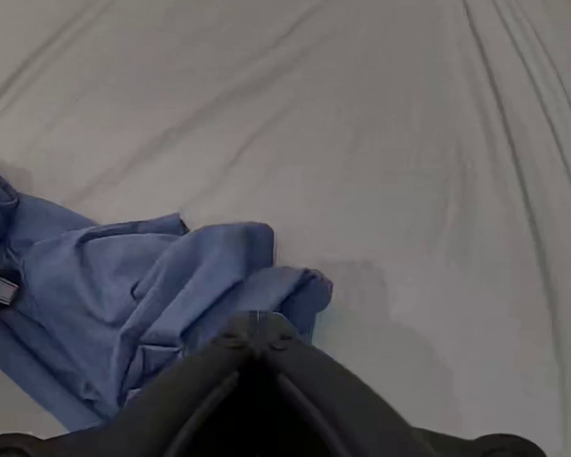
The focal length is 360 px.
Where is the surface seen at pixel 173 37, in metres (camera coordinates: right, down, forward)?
(-0.136, -0.231, 0.381)

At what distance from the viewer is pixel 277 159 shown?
302 mm

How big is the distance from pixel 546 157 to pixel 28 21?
0.77m

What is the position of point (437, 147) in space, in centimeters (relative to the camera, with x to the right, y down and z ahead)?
(13.9, -6.9, 30.3)

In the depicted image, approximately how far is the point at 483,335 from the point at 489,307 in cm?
2.2

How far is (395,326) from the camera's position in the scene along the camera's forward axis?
0.24 metres

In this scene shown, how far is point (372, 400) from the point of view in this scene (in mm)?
73

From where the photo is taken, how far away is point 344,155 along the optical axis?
0.30 m

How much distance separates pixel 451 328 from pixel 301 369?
19.7 centimetres

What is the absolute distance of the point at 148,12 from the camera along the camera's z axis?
0.41 metres

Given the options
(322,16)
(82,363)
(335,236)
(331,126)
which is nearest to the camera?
(82,363)

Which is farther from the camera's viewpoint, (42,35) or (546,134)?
(42,35)

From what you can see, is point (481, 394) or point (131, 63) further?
point (131, 63)

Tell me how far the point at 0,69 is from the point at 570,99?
2.565ft

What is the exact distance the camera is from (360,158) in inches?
11.81

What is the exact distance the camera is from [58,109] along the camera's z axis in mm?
338

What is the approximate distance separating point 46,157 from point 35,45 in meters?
0.25

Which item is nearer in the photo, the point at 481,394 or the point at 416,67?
the point at 481,394

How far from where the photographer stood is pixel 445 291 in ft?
0.82

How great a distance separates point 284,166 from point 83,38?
0.36m

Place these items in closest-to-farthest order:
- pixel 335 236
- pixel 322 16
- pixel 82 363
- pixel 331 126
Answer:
pixel 82 363, pixel 335 236, pixel 331 126, pixel 322 16

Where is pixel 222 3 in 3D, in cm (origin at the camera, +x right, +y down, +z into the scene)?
(-8.1, -29.9, 41.1)

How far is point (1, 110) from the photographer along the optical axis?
13.51 inches
